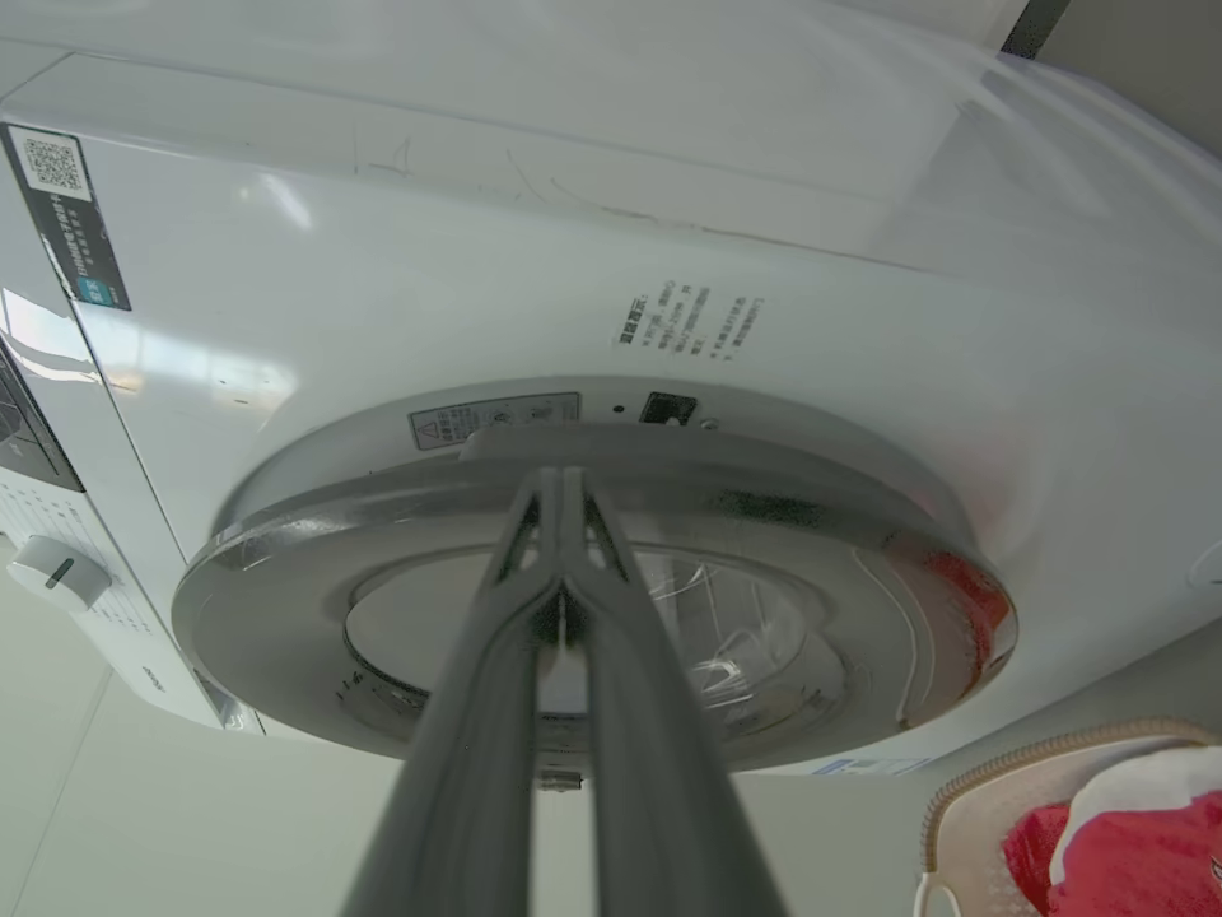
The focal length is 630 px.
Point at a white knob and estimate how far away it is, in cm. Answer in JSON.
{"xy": [55, 571], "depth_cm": 36.5}
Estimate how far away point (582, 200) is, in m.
0.20
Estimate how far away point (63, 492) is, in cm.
31.8
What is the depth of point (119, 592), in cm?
40.4
